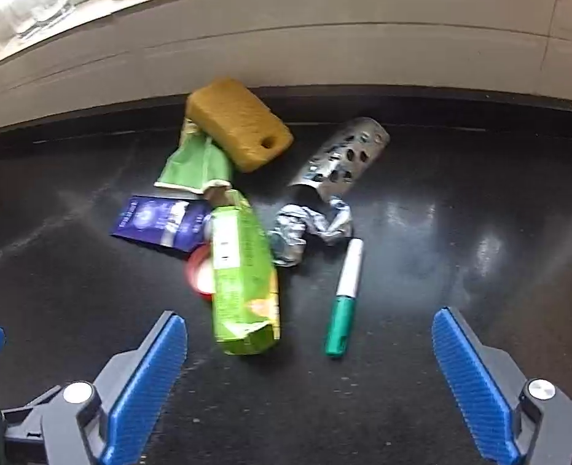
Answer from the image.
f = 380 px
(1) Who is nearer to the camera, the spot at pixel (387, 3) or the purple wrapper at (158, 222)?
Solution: spot at pixel (387, 3)
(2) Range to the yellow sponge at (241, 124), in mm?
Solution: 353
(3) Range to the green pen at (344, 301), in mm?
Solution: 282
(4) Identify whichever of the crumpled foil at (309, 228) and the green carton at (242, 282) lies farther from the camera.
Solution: crumpled foil
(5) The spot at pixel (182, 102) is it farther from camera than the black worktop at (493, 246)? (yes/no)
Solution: yes
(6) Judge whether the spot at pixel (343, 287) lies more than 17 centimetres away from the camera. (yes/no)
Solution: yes
